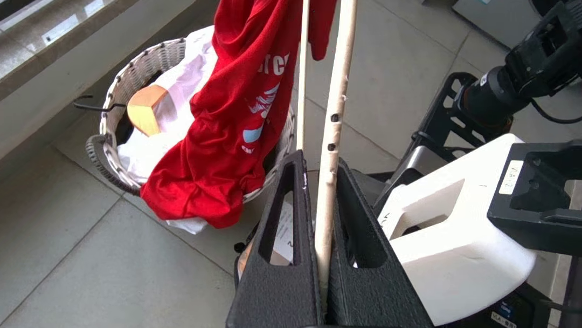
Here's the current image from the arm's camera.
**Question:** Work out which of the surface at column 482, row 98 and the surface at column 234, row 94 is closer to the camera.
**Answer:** The surface at column 234, row 94

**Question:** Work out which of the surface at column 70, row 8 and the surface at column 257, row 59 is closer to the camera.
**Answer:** The surface at column 257, row 59

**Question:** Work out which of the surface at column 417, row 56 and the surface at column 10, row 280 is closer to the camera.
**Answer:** The surface at column 10, row 280

